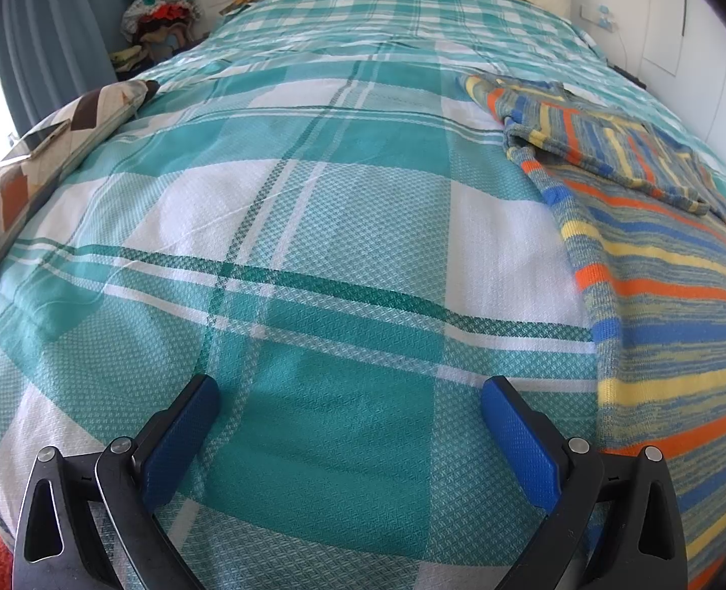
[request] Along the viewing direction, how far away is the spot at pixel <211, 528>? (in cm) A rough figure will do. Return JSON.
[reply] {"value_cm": 7}
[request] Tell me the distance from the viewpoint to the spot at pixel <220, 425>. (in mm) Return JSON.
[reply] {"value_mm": 93}
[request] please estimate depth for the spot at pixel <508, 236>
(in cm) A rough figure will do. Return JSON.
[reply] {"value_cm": 13}
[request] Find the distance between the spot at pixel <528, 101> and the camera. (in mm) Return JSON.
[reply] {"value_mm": 238}
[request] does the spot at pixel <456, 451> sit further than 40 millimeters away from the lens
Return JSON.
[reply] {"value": true}
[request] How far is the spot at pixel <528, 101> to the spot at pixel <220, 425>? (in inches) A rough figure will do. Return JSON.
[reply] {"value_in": 14}
